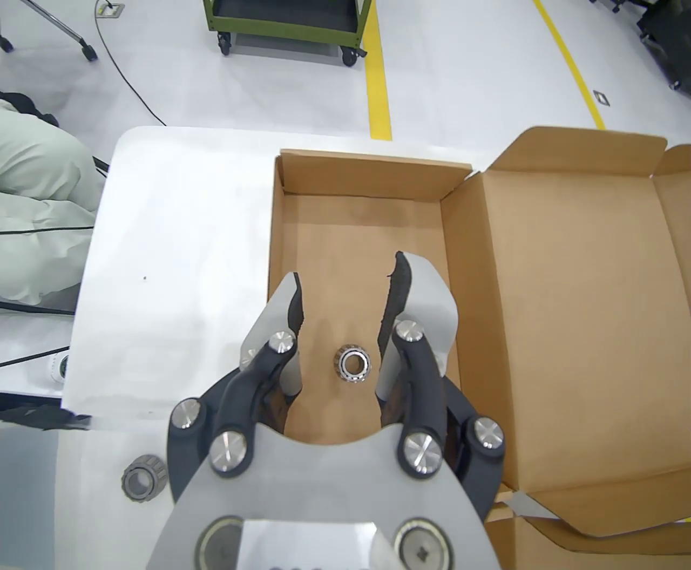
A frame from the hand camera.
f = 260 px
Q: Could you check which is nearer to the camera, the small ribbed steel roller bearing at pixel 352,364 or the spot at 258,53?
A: small ribbed steel roller bearing at pixel 352,364
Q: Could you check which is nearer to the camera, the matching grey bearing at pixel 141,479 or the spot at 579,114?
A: matching grey bearing at pixel 141,479
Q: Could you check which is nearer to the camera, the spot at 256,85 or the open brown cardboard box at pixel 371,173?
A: open brown cardboard box at pixel 371,173
